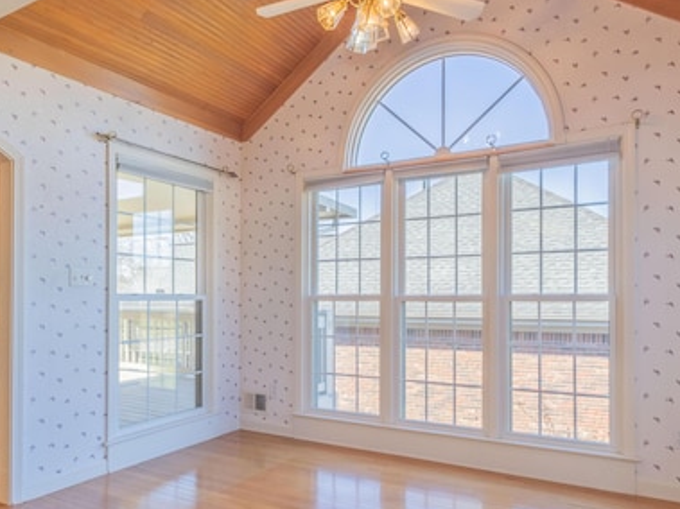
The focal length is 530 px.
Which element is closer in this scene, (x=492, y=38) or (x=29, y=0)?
(x=29, y=0)

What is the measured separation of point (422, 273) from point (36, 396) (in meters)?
2.94

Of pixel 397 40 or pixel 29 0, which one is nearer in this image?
pixel 29 0

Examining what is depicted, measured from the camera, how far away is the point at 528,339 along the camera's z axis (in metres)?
3.92

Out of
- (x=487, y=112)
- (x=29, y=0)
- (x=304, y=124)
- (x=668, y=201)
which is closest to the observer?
(x=29, y=0)

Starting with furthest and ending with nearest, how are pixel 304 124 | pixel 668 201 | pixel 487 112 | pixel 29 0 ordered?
1. pixel 304 124
2. pixel 487 112
3. pixel 668 201
4. pixel 29 0

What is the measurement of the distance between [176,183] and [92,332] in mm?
1470

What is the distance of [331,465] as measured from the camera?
13.1ft

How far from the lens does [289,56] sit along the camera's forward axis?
479 cm

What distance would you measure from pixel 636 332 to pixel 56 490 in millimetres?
3974

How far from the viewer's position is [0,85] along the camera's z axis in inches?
132

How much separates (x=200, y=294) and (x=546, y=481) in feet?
10.4

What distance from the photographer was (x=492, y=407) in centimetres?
391

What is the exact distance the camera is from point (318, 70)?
4.86m

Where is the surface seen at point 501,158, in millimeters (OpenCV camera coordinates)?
(1177, -690, 4030)

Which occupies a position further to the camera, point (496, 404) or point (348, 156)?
point (348, 156)

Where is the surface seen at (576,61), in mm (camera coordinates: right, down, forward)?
(1608, -1300, 3822)

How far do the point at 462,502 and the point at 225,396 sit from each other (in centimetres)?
247

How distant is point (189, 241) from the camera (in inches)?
188

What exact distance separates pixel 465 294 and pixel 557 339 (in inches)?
28.5

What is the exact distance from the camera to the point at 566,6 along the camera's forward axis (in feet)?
12.7

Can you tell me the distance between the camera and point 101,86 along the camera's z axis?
156 inches

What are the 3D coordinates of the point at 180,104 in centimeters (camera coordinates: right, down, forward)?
(-135, -125, 458)
